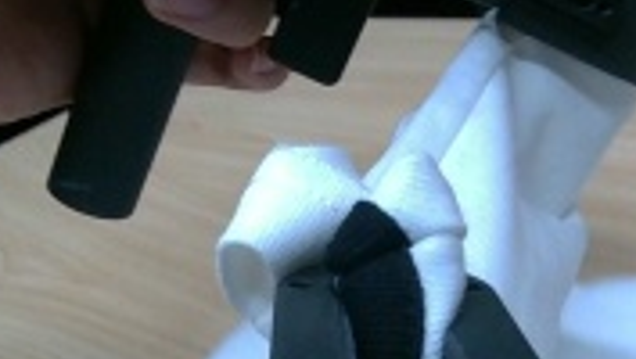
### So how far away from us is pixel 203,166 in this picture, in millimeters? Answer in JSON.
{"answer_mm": 451}

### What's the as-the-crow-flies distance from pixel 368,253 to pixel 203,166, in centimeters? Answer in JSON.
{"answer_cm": 35.6}

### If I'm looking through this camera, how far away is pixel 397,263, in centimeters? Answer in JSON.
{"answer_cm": 9.9}

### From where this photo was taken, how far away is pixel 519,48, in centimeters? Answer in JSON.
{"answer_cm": 18.2}

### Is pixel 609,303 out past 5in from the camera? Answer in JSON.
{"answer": true}

